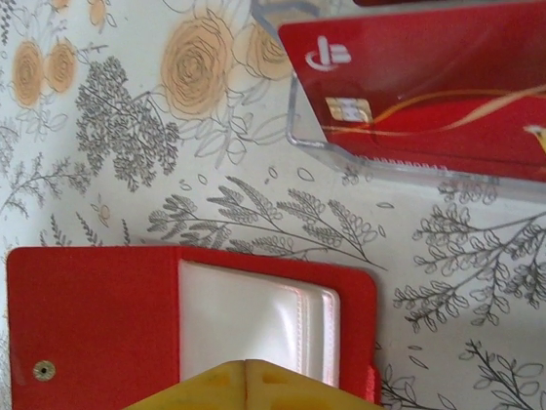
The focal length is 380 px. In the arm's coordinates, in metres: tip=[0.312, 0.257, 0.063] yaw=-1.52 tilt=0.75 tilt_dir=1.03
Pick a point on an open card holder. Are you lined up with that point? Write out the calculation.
Open card holder: pixel (101, 322)
Spot straight below the gripper: (318, 336)
Offset right in the image ~ -0.088 m
Offset up in the image ~ -0.004 m
Image right, in the arm's axes = (cos(yaw), sin(yaw)) = (cos(-1.52), sin(-1.52)) = (0.051, -0.999)
Image up, in the arm's axes = (-sin(yaw), cos(yaw)) = (0.999, 0.051)
Move = offset right * image right + offset up * image up = -0.088 * (0.051, -0.999) + (-0.004) * (0.999, 0.051) = (-0.008, 0.088) m
Target = tip + move = (0.312, 0.257) + (-0.008, 0.088) = (0.304, 0.345) m
Distance to move = sqrt((-0.008)**2 + 0.088**2) = 0.088 m
Lined up (within 0.02 m)? 0.088 >= 0.02, so no
